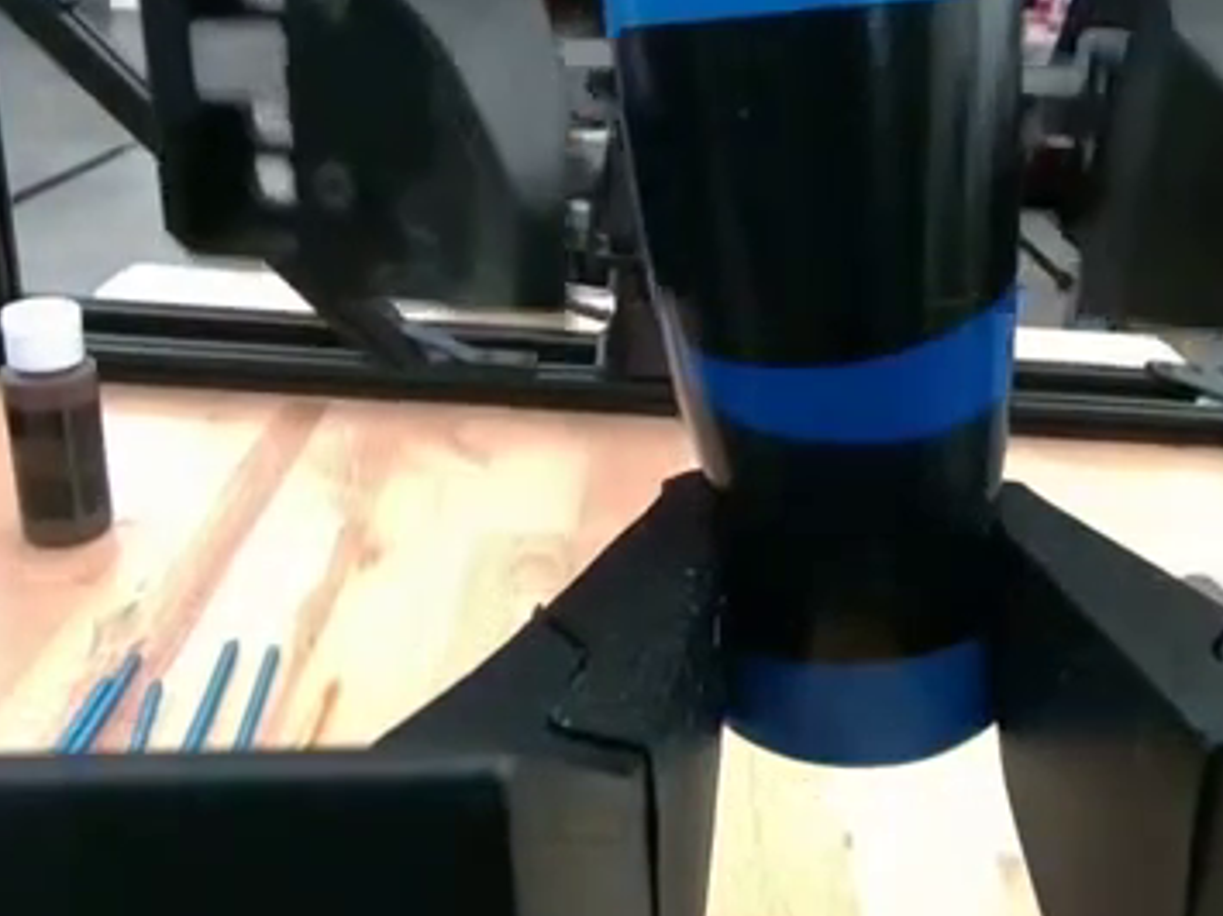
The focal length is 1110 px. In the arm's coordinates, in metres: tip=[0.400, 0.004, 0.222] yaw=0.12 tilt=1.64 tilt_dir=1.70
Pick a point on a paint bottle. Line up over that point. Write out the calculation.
Paint bottle: pixel (818, 160)
Spot straight below the gripper: below the image
Offset right in the image ≈ -0.007 m
Offset up in the image ≈ -0.016 m, after correcting for the viewing angle (in raw pixels, the point is above the landing spot)
Image right, in the arm's axes = (cos(yaw), sin(yaw)) = (cos(0.12), sin(0.12)) = (0.993, 0.120)
Image up, in the arm's axes = (-sin(yaw), cos(yaw)) = (-0.120, 0.993)
Move = offset right × image right + offset up × image up = -0.007 × (0.993, 0.120) + (-0.016) × (-0.120, 0.993) = (-0.005, -0.017) m
Target = tip + move = (0.400, 0.004) + (-0.005, -0.017) = (0.395, -0.013) m
Length of the move = √((-0.005)² + (-0.017)²) = 0.018 m
Lined up before the move (within 0.02 m)? 0.018 < 0.02, so yes
